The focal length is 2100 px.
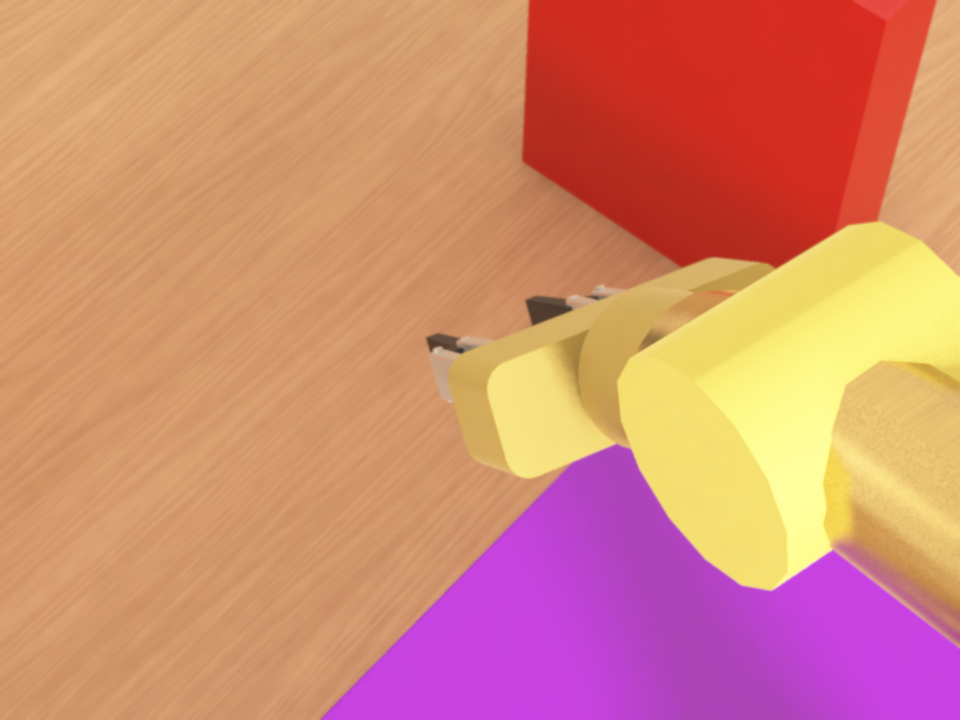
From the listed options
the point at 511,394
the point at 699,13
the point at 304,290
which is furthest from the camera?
the point at 304,290

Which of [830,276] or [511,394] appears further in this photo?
[511,394]

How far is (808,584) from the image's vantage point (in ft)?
4.556

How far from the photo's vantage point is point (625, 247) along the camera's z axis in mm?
2358

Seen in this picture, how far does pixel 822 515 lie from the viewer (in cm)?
73.0

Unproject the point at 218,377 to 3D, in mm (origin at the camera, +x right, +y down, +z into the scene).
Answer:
(-281, 19, 2254)

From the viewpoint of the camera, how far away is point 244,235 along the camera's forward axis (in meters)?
2.362

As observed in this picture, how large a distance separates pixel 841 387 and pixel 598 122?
61.27 inches

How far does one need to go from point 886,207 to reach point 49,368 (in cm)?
95.4

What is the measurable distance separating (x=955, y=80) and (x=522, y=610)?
1.346m

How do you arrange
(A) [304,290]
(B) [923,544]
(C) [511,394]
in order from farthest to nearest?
(A) [304,290]
(C) [511,394]
(B) [923,544]

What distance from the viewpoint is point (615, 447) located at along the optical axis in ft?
4.747

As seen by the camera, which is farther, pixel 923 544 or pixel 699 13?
pixel 699 13

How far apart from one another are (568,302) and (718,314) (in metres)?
0.247

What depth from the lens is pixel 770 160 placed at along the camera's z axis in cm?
209.9

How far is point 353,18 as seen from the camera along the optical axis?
2550 millimetres

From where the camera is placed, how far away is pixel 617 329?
0.853 metres

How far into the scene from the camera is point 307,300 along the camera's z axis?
231.2 cm

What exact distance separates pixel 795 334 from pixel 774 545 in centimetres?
7.4

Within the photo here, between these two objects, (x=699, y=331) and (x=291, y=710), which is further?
(x=291, y=710)

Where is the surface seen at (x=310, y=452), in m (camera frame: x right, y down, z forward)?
(-0.178, 0.097, 2.202)

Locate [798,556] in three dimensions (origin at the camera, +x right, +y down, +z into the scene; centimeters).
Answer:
(11.2, 6.9, 73.6)

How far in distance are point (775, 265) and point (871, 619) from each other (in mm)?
881
